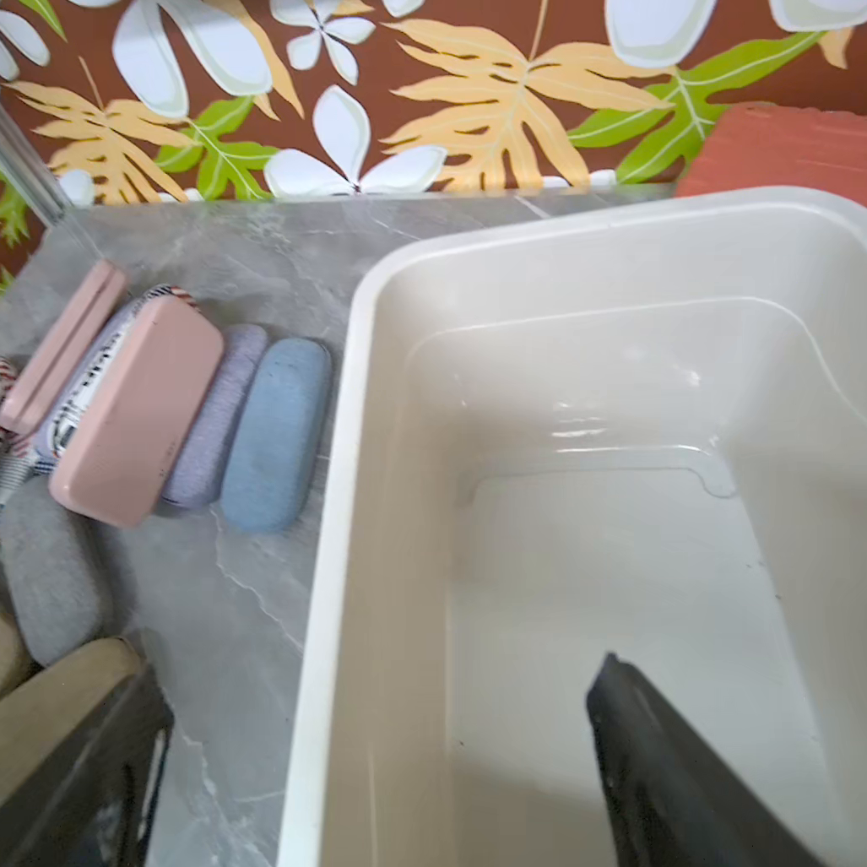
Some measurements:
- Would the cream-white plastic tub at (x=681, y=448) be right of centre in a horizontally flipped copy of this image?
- No.
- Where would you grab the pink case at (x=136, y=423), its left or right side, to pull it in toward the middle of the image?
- Right.
